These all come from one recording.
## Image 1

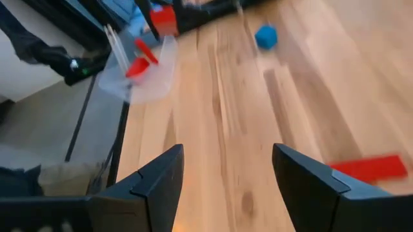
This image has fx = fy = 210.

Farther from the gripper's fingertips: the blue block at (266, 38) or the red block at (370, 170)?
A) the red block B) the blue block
B
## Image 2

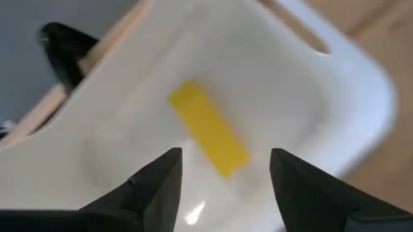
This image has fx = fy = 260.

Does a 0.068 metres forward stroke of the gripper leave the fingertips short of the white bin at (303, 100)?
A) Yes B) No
A
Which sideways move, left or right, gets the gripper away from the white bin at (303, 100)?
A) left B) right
A
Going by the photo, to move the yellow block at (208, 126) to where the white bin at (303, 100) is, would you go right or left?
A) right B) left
A
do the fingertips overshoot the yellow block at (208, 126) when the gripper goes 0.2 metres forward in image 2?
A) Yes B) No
A
